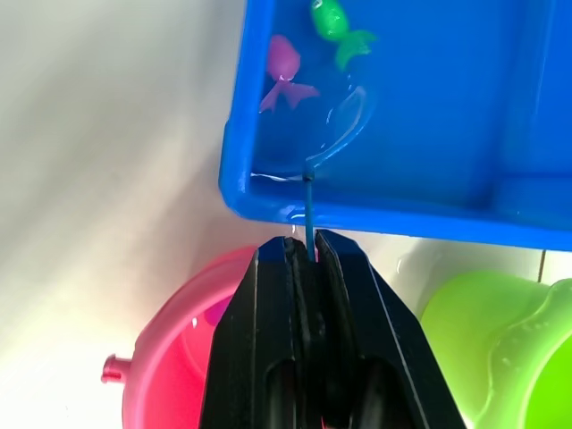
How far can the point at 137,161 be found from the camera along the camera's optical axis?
7.17 inches

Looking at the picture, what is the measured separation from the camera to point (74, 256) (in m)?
0.179

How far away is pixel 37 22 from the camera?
0.168 meters

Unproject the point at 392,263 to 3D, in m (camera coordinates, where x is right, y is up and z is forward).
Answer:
(0.069, -0.033, 0.227)

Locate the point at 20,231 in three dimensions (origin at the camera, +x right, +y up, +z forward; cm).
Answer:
(-13.4, -1.0, 17.3)

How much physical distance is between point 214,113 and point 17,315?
144mm

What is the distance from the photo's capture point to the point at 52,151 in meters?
0.172

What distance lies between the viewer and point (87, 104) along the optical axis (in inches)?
6.86

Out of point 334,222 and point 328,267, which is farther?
point 334,222

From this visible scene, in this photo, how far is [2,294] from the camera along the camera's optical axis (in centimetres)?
17.5

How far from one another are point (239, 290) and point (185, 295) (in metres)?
0.091

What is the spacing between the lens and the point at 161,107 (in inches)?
7.14

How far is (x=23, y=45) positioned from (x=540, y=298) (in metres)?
0.284

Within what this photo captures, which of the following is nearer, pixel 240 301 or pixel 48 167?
pixel 240 301

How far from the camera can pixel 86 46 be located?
17.2 centimetres

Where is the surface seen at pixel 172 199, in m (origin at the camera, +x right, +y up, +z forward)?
(-0.061, 0.006, 0.186)

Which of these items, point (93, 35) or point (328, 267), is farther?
point (93, 35)

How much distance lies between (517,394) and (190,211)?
0.182 metres

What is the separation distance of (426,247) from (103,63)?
21.7 cm

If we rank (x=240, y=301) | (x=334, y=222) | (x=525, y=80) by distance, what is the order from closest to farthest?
(x=240, y=301), (x=334, y=222), (x=525, y=80)

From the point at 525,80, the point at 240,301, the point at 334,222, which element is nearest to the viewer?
the point at 240,301

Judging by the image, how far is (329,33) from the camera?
0.596 ft
